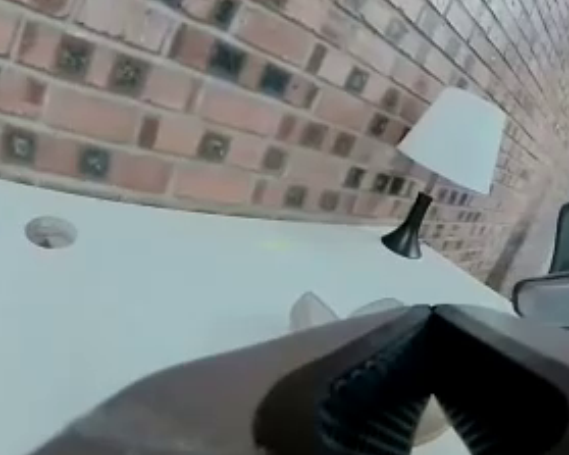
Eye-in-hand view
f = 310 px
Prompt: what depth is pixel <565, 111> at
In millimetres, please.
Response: 997 mm

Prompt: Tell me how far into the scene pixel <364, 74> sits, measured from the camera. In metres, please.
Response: 0.492 m

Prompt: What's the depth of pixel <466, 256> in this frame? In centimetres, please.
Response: 111.6 cm

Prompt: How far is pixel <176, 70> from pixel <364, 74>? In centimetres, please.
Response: 30.8 cm

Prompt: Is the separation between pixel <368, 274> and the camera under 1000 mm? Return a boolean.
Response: true

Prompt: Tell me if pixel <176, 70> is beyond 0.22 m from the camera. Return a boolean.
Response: true

